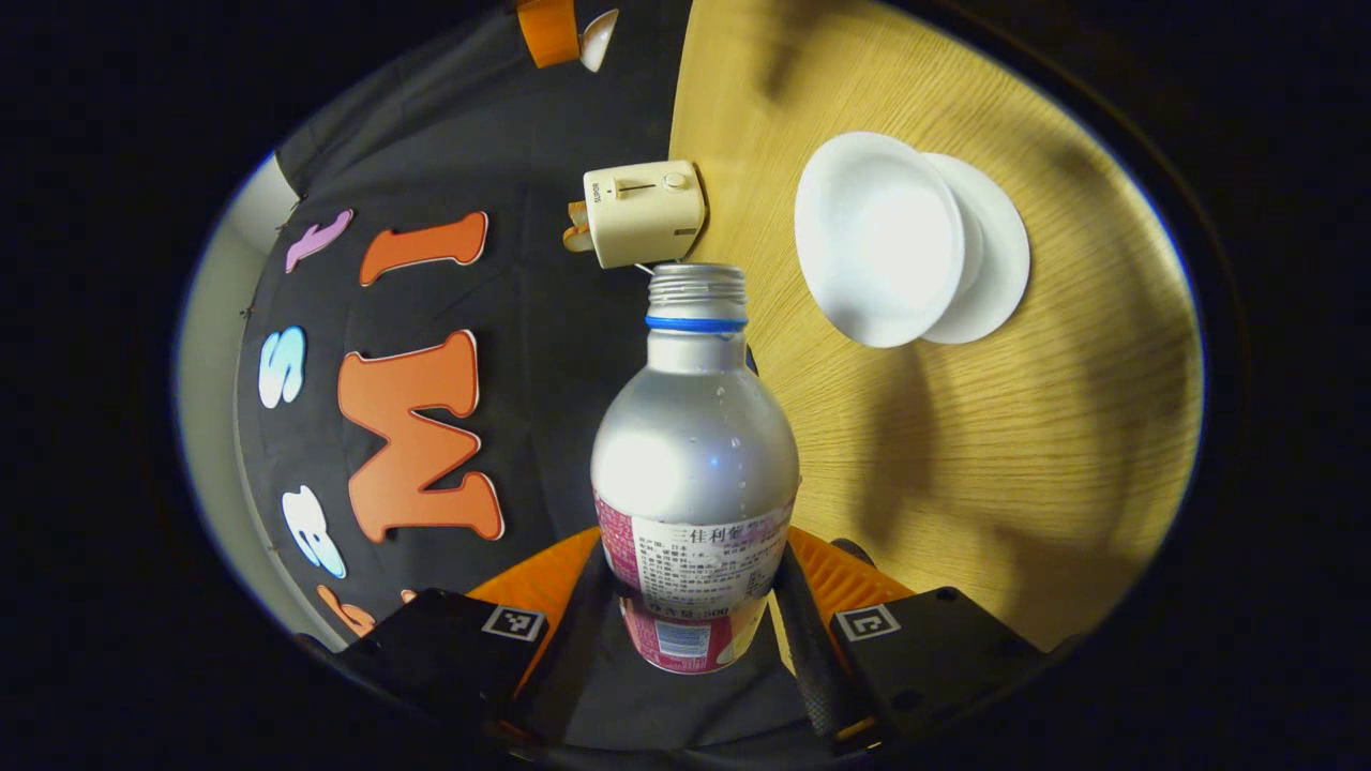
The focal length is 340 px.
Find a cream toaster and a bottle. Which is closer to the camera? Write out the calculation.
Cream toaster: at (644, 212), depth ≈ 32.8 cm
Bottle: at (694, 449), depth ≈ 7.7 cm
Compare the depths: 7.7 < 32.8
Closer: bottle
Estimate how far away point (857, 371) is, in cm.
17.9
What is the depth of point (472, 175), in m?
0.469
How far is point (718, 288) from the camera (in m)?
0.082
